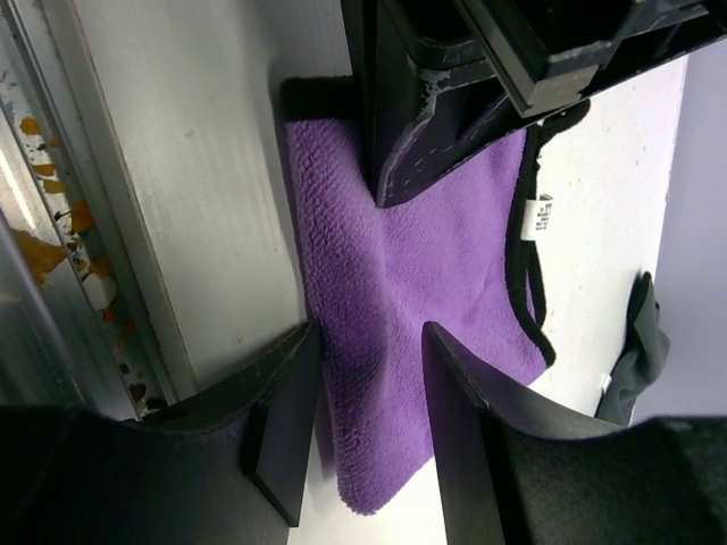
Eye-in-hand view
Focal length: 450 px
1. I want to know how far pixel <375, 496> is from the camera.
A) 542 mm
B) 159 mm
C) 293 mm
B) 159 mm
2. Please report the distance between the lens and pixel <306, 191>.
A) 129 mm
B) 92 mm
A) 129 mm
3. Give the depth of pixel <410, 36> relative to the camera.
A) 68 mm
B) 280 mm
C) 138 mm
A) 68 mm
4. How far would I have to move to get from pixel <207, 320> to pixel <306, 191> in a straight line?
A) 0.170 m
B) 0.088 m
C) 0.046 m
C) 0.046 m
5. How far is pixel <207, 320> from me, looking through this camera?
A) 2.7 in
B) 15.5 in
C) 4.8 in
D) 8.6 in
C) 4.8 in
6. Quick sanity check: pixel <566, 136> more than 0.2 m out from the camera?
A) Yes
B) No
A) Yes
